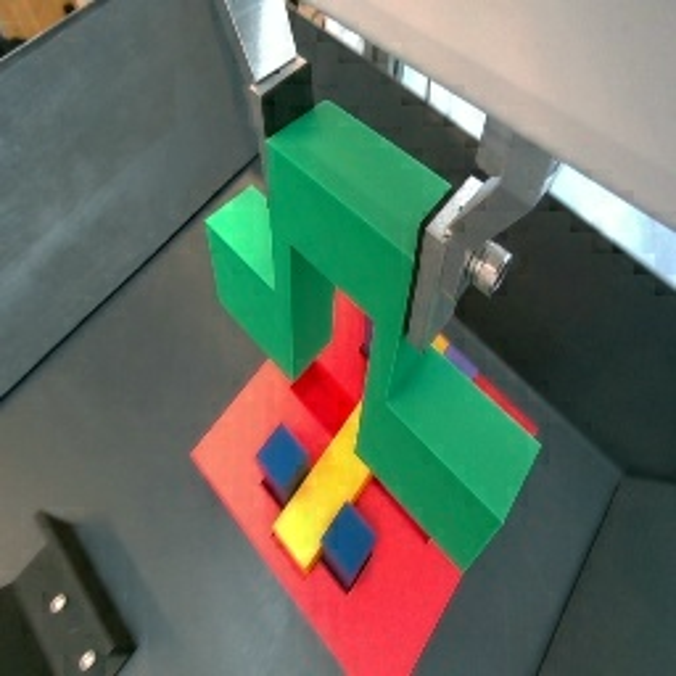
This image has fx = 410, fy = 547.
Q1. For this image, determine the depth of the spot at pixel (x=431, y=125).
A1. I'd say 41.5 centimetres.

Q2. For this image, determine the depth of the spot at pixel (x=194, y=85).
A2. I'd say 53.8 centimetres.

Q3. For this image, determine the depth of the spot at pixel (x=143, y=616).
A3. I'd say 37.9 centimetres.

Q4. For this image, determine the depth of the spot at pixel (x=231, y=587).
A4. I'd say 38.7 centimetres.

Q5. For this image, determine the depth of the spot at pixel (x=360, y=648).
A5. I'd say 32.0 centimetres.

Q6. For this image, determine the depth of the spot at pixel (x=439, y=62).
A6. I'd say 7.4 centimetres.

